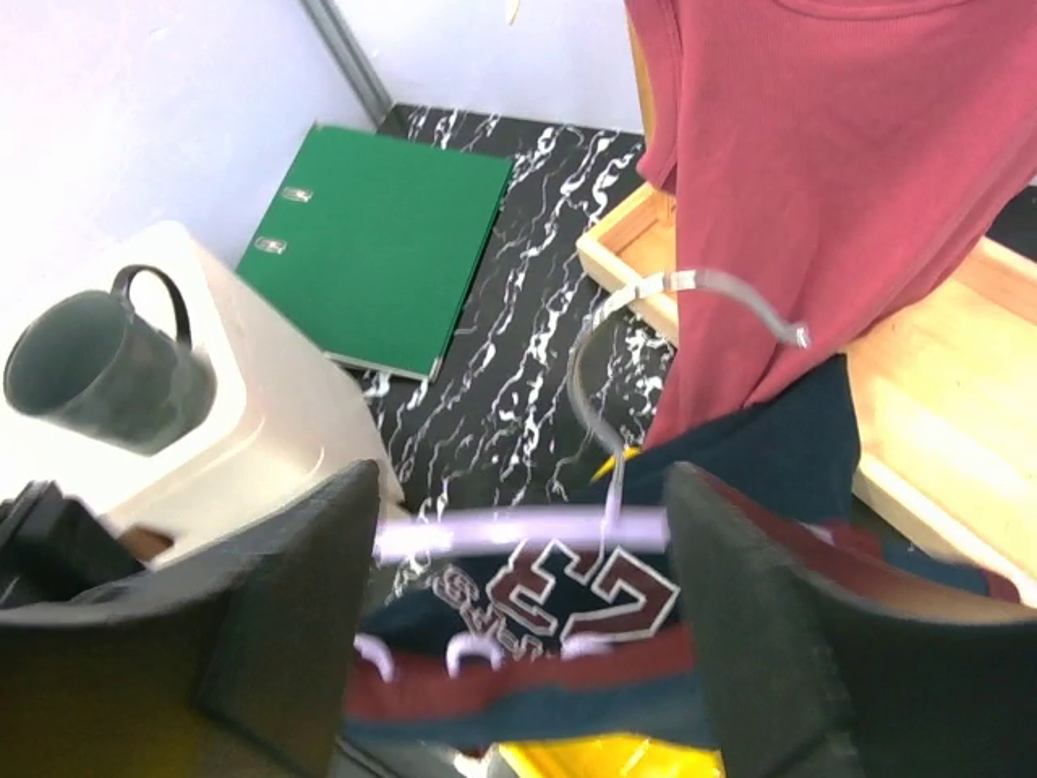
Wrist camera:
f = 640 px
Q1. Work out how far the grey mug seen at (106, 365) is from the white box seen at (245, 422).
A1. 9.0 centimetres

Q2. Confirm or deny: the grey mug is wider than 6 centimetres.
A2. yep

